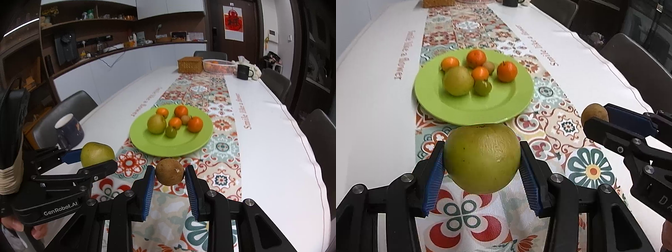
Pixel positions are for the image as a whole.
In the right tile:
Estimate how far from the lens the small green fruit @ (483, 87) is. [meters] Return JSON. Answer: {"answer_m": 0.294}
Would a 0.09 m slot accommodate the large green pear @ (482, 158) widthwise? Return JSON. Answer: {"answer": true}
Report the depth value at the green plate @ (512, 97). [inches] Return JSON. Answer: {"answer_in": 11.8}
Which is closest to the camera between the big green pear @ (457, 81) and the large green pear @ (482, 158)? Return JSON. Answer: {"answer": "large green pear"}
